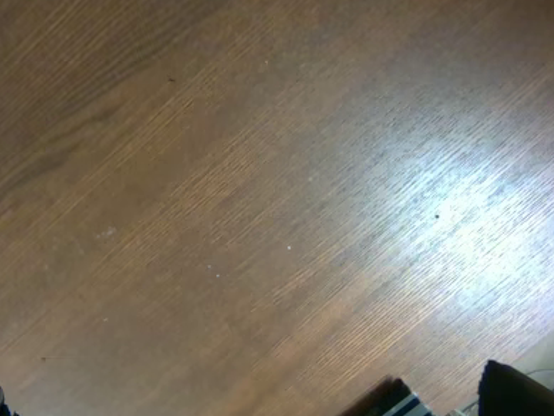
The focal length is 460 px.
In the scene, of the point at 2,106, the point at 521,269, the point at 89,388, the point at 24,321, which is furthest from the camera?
the point at 521,269

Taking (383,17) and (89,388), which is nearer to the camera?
(383,17)

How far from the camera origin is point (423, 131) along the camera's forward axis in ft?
1.179

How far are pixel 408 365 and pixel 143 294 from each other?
0.764ft

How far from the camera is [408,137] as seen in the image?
14.11 inches

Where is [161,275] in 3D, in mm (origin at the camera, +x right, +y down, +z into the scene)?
(-89, 52, 347)

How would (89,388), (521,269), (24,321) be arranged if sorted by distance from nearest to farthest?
1. (24,321)
2. (89,388)
3. (521,269)

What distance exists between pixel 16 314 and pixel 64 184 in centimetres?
11.1

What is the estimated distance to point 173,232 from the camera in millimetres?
341

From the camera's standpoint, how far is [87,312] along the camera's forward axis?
1.124ft

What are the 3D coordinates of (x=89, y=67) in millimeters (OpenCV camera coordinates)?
(-128, -95, 304)

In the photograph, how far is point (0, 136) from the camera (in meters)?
0.302

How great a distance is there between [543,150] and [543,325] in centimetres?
15.2

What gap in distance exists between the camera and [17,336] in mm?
336

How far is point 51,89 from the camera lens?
30.2 cm

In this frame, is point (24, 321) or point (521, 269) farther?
point (521, 269)

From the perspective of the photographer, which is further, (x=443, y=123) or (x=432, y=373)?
(x=432, y=373)

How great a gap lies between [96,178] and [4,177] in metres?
0.064

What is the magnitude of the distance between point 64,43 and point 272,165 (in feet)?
0.544

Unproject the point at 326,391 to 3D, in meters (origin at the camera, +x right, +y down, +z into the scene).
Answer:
(0.042, 0.157, 0.398)

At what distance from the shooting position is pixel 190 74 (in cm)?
31.8

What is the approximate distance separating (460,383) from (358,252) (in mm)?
161

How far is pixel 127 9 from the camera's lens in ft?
0.988
